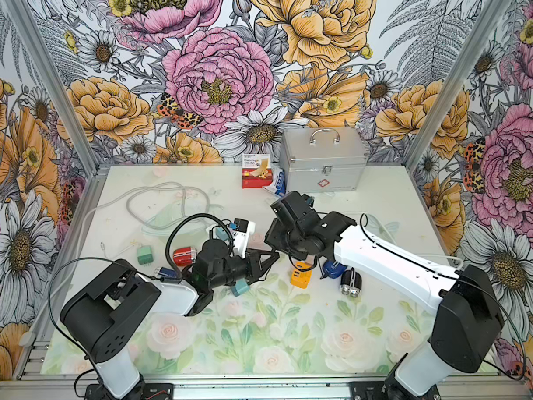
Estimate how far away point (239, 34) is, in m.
0.906
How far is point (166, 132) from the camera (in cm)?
116.5
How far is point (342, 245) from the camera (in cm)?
56.4
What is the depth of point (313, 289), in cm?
95.0
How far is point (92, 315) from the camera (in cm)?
48.1
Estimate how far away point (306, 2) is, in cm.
84.9
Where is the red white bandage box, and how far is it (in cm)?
(257, 171), 117.5 cm
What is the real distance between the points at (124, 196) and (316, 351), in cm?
77.4
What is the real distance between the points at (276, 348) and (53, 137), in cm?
88.9
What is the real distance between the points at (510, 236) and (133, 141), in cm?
115.2
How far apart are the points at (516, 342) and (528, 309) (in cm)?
9.8
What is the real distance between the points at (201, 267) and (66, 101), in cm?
72.1
